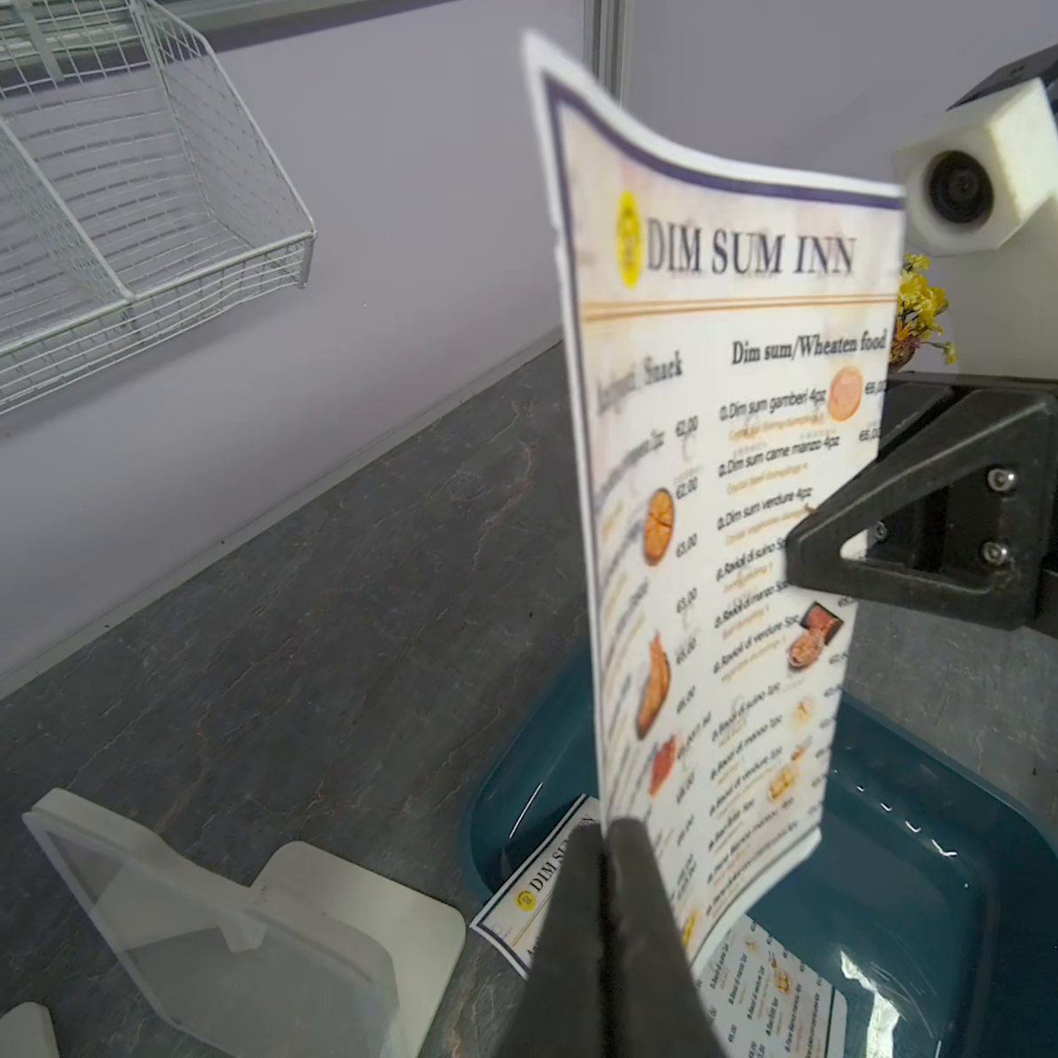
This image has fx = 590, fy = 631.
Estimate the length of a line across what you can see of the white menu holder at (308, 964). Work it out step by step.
Actual span ≈ 20.7 cm
Edges: (84, 909), (443, 989)
Span in the image = √((443 − 84)² + (989 − 909)²) = 368 px
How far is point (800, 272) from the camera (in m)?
0.129
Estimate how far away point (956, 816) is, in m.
0.433
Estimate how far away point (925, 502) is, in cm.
16.8
